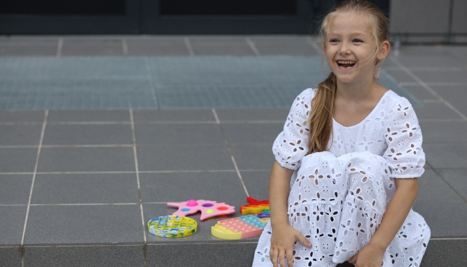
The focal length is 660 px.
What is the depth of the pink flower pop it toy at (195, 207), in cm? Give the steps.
Edge pixels: (169, 206), (234, 206)
Physical size ≈ 24.7 cm
Size in pixels = 234 - 169 = 65 px
Depth = focal length · physical size / size in pixels = 660 · 24.7 / 65 = 250.8 cm
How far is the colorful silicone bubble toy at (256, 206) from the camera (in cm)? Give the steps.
Edge pixels: (240, 207), (269, 206)
Physical size ≈ 11.1 cm
Size in pixels = √((269 - 240)² + (207 - 206)²) = 29 px
Depth = focal length · physical size / size in pixels = 660 · 11.1 / 29 = 252.6 cm
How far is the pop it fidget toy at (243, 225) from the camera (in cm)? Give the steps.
Edge pixels: (211, 231), (268, 221)
Physical size ≈ 20.7 cm
Size in pixels = √((268 - 211)² + (231 - 221)²) = 58 px
Depth = focal length · physical size / size in pixels = 660 · 20.7 / 58 = 235.6 cm
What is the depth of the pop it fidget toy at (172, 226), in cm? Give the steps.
Edge pixels: (147, 226), (197, 226)
Physical size ≈ 17.6 cm
Size in pixels = 197 - 147 = 50 px
Depth = focal length · physical size / size in pixels = 660 · 17.6 / 50 = 232.3 cm
